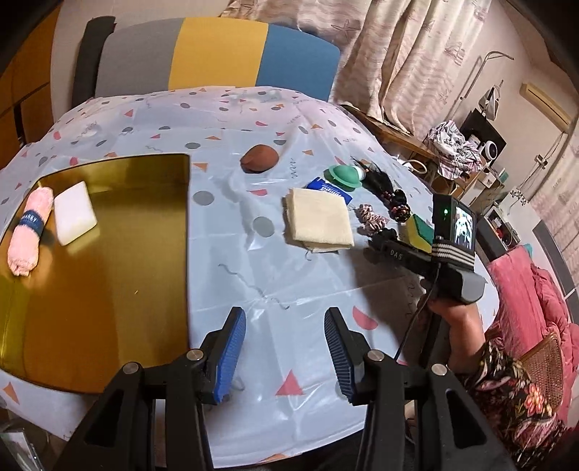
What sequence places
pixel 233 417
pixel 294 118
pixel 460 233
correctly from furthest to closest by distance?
pixel 294 118 > pixel 460 233 > pixel 233 417

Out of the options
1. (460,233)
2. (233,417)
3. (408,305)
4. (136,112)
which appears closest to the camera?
(233,417)

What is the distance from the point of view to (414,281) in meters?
0.31

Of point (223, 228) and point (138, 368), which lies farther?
point (223, 228)

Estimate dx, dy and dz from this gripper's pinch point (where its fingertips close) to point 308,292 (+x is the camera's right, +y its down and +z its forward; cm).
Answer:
(2.7, 0.9, 11.2)

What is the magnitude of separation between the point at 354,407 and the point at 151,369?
19.5 cm

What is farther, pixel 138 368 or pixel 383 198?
pixel 383 198

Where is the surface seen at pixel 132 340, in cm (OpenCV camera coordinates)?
(-13.5, 7.8, 15.4)

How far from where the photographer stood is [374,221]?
35.2 centimetres

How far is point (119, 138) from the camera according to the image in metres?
0.33

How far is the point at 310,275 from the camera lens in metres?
0.26

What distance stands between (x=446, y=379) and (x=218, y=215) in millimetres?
279

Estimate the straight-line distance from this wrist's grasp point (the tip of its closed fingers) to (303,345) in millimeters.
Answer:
91

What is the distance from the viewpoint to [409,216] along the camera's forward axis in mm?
399

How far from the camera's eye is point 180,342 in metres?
0.17

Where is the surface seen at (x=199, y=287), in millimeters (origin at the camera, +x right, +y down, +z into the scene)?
(-83, 34, 207)

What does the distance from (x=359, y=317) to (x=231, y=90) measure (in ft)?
2.91

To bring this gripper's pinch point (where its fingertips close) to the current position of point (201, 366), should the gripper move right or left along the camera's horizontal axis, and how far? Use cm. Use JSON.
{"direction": "left", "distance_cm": 3.1}

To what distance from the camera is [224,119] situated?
0.53 meters

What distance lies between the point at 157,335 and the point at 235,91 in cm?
86.1

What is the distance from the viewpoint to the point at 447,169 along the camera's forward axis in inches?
50.23

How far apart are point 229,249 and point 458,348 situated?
277 mm

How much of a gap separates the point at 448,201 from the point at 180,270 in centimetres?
29.8

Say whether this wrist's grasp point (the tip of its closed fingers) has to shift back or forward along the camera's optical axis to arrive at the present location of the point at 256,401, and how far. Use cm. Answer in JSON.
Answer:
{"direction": "forward", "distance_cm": 2.7}

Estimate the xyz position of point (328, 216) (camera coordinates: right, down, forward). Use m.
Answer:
(0.061, -0.051, 0.303)

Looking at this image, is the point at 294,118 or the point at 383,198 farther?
the point at 294,118

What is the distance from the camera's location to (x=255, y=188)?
0.33 meters
